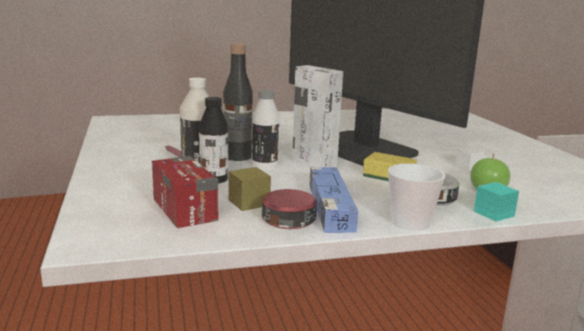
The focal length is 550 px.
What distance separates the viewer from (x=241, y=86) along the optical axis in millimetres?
1074

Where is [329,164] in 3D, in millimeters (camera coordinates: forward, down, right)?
(1069, -2, 73)

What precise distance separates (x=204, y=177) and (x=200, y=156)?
0.177 m

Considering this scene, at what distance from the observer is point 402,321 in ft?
7.012

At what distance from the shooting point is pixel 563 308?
76.13 inches

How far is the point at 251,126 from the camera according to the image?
1.113m

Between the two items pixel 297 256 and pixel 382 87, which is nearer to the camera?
pixel 297 256

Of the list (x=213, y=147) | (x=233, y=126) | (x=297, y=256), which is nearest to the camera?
(x=297, y=256)

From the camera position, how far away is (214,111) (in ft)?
3.132

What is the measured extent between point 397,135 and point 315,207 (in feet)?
1.920

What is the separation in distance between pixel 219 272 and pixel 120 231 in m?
1.699

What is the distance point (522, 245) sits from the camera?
1.798 metres

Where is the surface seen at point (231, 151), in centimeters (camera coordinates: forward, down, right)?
(111.1, -2.9, -12.3)

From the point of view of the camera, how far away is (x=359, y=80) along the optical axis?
1.187 metres

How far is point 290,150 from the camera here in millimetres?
1199

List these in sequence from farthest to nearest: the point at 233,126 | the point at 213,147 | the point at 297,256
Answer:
the point at 233,126
the point at 213,147
the point at 297,256

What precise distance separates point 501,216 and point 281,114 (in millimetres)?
773

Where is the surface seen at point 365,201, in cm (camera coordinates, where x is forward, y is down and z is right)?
(93.1, 6.2, 12.6)

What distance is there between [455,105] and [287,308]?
141.0 centimetres

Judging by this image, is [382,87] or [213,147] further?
[382,87]

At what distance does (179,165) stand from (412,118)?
848 millimetres

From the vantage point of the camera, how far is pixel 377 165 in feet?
3.385
